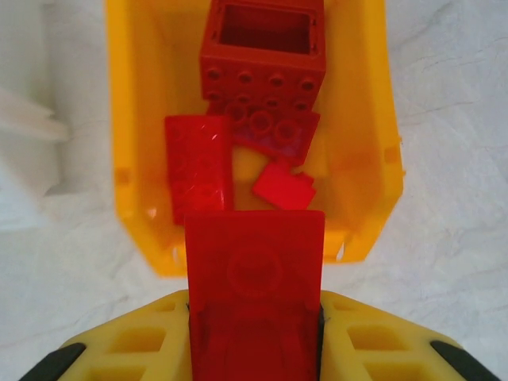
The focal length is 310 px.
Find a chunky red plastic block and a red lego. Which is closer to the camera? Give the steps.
Chunky red plastic block: pixel (255, 261), depth ~ 7.1 cm
Red lego: pixel (288, 190), depth ~ 17.4 cm
Comparison: 7.1 < 17.4
Closer to the camera: chunky red plastic block
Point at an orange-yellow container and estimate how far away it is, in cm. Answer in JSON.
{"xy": [353, 159], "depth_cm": 16.0}
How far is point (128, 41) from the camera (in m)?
0.127
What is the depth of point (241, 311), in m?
0.073
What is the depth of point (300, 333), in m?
0.073
